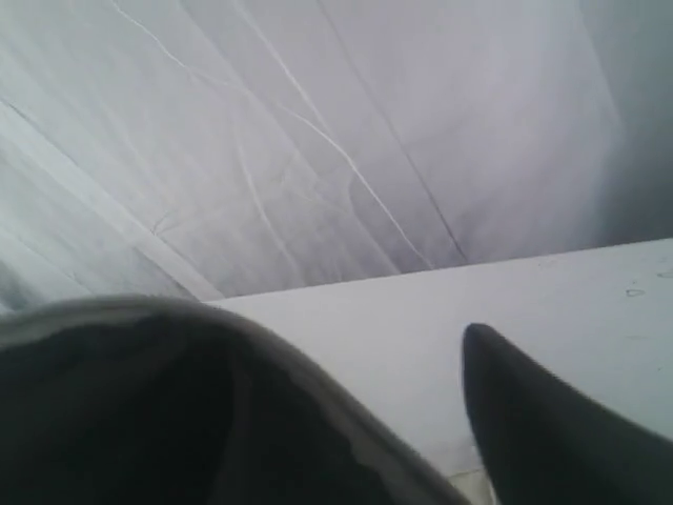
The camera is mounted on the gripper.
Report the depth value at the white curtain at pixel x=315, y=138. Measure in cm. 49.9 centimetres.
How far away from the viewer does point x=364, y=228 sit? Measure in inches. 22.8 inches.
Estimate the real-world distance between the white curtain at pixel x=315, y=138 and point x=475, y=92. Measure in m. 0.157 metres.
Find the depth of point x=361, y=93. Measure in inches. 17.5 inches.
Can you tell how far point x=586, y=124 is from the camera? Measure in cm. 40.2 centimetres.
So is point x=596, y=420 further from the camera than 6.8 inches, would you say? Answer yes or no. No.
